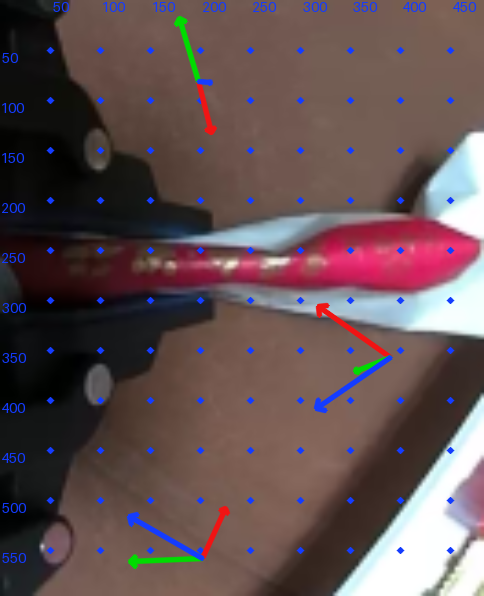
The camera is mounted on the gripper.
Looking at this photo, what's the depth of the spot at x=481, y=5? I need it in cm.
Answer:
roughly 17.6 centimetres
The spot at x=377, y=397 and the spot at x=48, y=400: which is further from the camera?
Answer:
the spot at x=377, y=397
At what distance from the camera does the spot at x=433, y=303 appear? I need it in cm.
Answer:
roughly 14.0 centimetres
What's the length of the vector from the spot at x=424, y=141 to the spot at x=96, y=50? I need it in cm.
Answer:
roughly 11.2 centimetres
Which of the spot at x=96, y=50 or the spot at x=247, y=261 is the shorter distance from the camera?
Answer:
the spot at x=247, y=261
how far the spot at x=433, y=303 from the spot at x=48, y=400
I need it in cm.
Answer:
roughly 10.8 centimetres
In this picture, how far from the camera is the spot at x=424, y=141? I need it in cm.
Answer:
roughly 16.2 centimetres
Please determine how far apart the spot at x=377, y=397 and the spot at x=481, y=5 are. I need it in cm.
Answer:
roughly 16.5 centimetres
